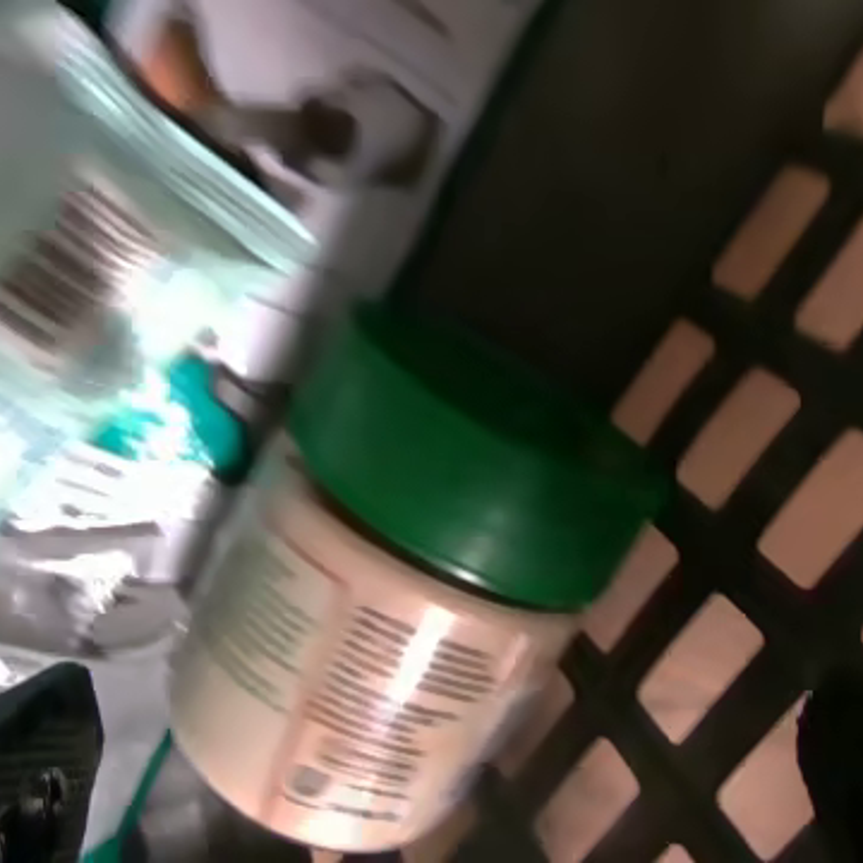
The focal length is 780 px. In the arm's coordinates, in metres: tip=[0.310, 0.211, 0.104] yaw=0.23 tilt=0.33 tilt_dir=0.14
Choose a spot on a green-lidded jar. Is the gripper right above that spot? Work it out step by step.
Green-lidded jar: at (389, 598)
Where the gripper would land: (384, 585)
Gap right in the picture ≈ 0.001 m
Gap up in the picture ≈ -0.002 m
Picture right, in the arm's axes = (cos(yaw), sin(yaw)) = (cos(0.23), sin(0.23)) = (0.974, 0.228)
Picture up, in the arm's axes = (-sin(yaw), cos(yaw)) = (-0.228, 0.974)
Move = gap right · picture right + gap up · picture up = 0.001 · (0.974, 0.228) + (-0.002) · (-0.228, 0.974) = (0.001, -0.002) m
New position = tip + move = (0.310, 0.211) + (0.001, -0.002) = (0.311, 0.209) m
Length of the move = √(0.001² + (-0.002)²) = 0.002 m
Lined up (within 0.02 m)? 0.002 < 0.02, so yes
